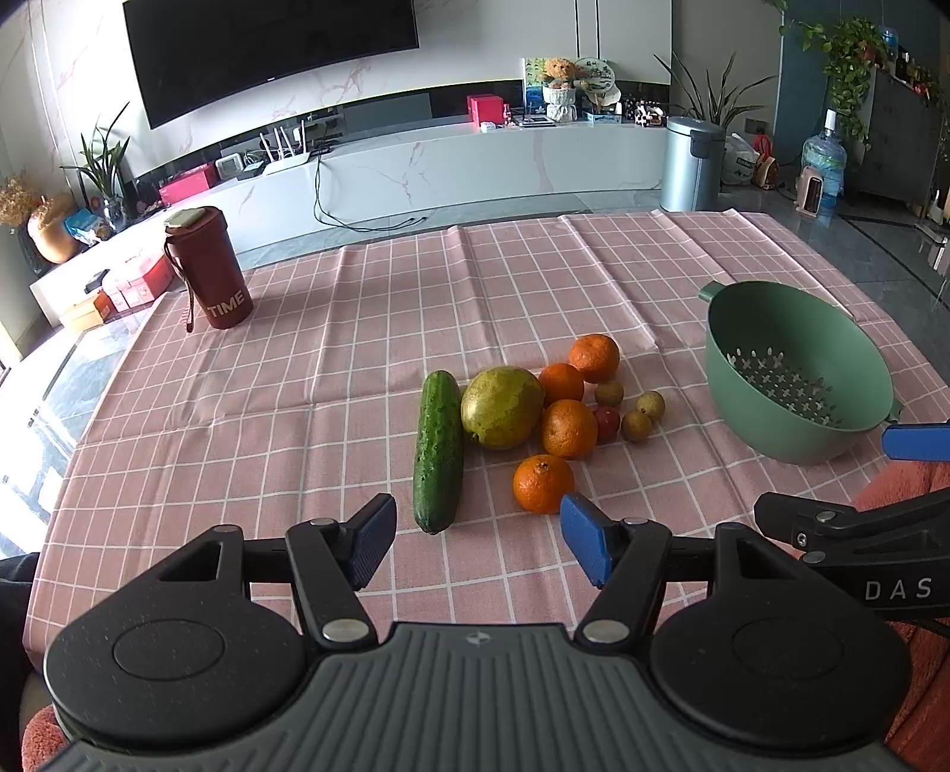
Would the part of the pink check cloth at [332, 357] survive a crop that discards the right half of the image? Answer: yes
Suppose the left side of the image were blacked out. Would the part of the pink check cloth at [332, 357] be hidden? Answer: yes
